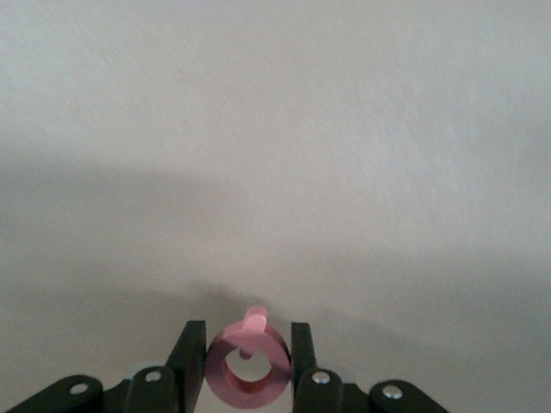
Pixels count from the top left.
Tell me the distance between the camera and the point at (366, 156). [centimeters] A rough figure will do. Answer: 20 cm
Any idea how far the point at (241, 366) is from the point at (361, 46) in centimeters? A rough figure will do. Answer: 17 cm
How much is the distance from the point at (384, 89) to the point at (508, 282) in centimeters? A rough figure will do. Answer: 12 cm
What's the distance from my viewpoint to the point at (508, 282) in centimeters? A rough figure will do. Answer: 21 cm
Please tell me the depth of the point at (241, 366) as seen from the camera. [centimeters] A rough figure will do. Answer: 20 cm
